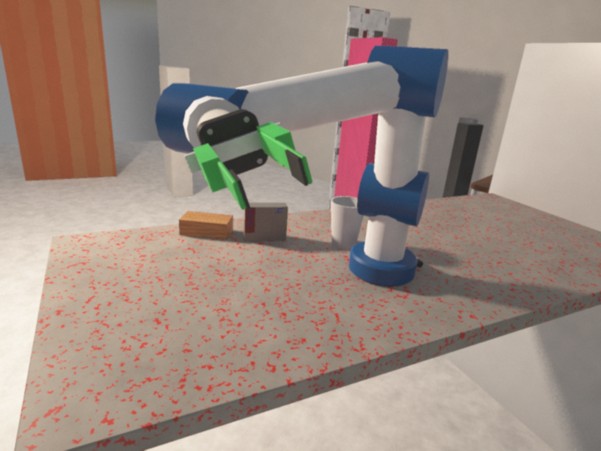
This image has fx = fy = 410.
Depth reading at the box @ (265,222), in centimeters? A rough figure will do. 79
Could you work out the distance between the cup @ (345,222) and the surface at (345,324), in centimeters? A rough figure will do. 25
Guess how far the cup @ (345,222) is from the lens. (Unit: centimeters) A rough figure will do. 77
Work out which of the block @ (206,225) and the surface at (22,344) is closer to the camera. block @ (206,225)
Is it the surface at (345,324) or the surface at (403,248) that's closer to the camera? surface at (345,324)
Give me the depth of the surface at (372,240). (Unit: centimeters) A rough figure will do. 68
